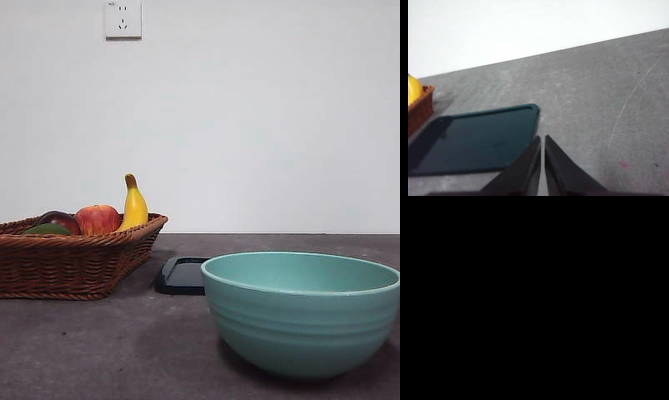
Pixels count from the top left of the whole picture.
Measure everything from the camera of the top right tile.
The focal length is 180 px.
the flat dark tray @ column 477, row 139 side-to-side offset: left: 0.122 m
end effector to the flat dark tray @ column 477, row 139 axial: 0.194 m
